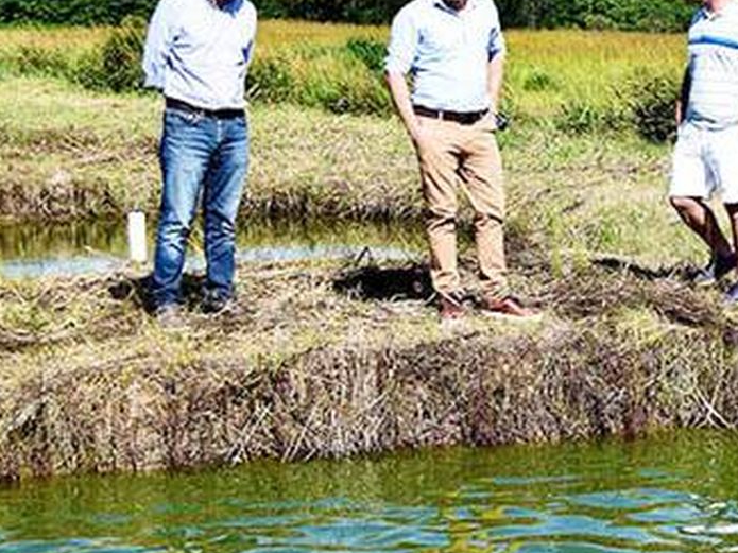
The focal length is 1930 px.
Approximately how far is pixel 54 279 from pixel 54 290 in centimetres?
26

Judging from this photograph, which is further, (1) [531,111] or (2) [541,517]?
(1) [531,111]

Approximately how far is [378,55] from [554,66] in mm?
2625

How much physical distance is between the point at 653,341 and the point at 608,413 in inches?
18.2

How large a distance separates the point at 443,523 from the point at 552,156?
1094cm

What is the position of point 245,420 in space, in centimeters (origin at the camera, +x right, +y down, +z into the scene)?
(-63, 74, 991)

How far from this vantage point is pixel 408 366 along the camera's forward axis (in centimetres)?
1011

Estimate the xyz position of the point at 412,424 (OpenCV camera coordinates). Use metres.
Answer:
(0.23, 0.77, 10.11)

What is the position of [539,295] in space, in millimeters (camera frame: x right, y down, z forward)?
(1008, 113, 11373)

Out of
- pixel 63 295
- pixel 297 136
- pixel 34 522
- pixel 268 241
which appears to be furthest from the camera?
pixel 297 136

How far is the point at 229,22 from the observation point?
1029 cm

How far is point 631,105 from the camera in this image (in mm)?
21566

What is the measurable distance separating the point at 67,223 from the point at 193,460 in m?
8.70

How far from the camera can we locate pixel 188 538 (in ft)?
28.4

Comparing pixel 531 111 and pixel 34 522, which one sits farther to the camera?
pixel 531 111

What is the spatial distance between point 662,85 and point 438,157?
37.4 ft

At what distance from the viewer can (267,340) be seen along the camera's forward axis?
33.7 feet

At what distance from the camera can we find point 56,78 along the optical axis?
101 feet

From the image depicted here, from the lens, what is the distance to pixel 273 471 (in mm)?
9733

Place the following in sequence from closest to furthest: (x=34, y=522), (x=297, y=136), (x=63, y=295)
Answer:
(x=34, y=522), (x=63, y=295), (x=297, y=136)

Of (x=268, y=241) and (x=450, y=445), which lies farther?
(x=268, y=241)

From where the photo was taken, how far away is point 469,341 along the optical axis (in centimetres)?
1024

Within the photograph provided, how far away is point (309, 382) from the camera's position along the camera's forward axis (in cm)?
999
